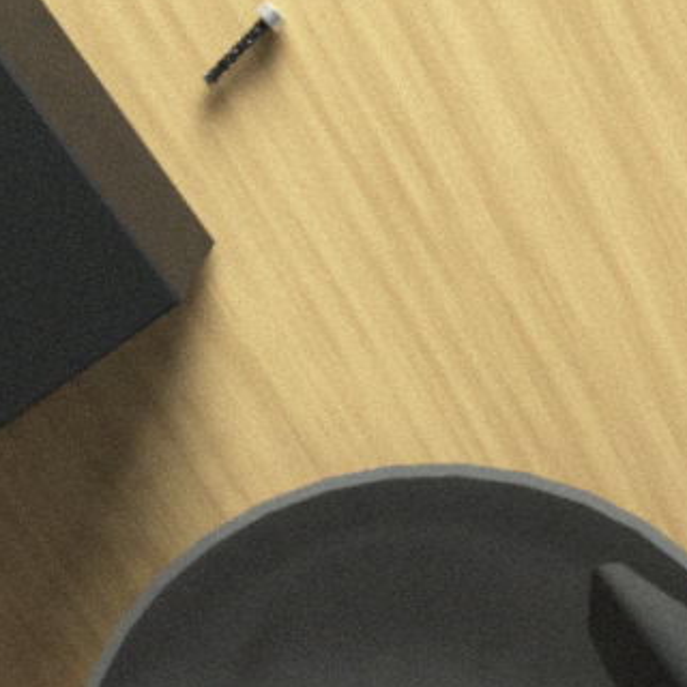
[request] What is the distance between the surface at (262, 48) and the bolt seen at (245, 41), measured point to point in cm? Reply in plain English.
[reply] I get 0.7 cm.
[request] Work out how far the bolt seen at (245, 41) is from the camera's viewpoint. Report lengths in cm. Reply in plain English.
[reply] Somewhere near 26.9 cm.
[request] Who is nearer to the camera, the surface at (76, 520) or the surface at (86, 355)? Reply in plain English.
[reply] The nearer one is the surface at (86, 355).
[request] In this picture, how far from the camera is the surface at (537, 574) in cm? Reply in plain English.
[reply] 29.9 cm or so.
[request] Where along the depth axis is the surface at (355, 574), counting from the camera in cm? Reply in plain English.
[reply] The camera is 30.2 cm from the surface at (355, 574).
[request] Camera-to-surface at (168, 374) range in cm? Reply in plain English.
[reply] About 29.2 cm from the camera.
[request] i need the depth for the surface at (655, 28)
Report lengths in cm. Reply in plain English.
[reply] The camera is 27.8 cm from the surface at (655, 28).
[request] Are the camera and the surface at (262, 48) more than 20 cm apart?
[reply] Yes
